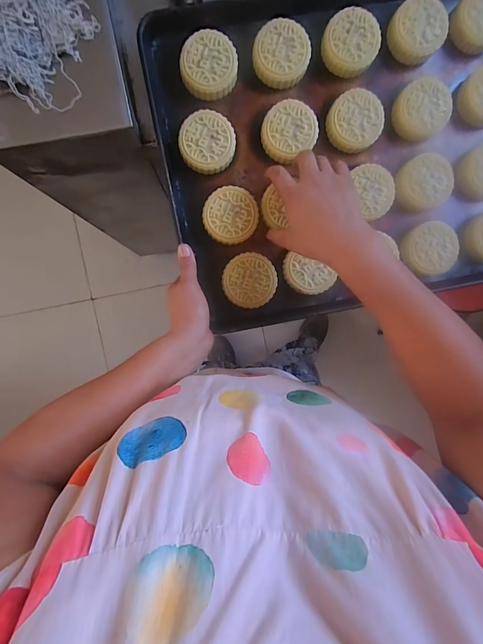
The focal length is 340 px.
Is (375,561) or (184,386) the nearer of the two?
(375,561)

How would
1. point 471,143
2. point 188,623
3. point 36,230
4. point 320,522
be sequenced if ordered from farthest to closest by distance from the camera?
point 36,230
point 471,143
point 320,522
point 188,623

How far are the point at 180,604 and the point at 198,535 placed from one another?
0.032 m

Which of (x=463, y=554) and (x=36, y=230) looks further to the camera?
(x=36, y=230)

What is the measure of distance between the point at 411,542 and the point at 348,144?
440 millimetres

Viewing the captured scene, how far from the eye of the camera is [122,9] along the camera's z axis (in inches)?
17.44

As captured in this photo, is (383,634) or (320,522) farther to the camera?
(320,522)

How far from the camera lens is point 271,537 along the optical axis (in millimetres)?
205

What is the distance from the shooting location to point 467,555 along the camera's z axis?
185 millimetres

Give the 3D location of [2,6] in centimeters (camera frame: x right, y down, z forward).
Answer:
(-25.2, -33.2, 36.2)

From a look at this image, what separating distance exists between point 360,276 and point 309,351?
33.99 inches

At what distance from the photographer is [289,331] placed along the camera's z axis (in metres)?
1.321

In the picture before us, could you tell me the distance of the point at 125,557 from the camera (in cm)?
17.0

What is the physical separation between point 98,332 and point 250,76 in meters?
1.051

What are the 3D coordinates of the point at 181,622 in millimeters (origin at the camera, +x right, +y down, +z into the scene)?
(-27, 134, 153)

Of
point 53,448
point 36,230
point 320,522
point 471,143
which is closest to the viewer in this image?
point 320,522

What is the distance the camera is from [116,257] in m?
1.251

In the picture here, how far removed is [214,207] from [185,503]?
1.129 ft

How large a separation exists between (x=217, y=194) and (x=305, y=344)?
2.750 feet

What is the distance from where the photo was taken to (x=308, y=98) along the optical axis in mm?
454

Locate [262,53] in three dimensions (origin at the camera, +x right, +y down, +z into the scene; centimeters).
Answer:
(2.6, -33.3, 42.6)

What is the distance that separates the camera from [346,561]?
7.51 inches

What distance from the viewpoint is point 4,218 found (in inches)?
54.26
